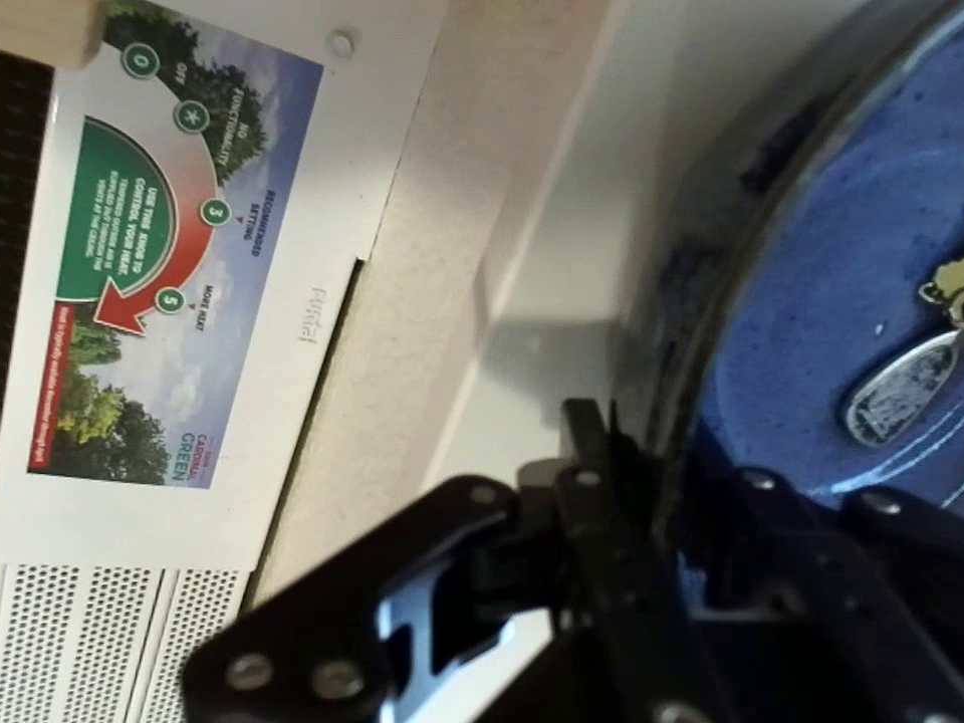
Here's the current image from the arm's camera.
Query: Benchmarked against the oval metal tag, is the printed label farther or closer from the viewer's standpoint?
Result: Farther.
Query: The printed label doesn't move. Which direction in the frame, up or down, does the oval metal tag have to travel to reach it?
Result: Up.
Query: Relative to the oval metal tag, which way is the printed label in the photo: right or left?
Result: Left.
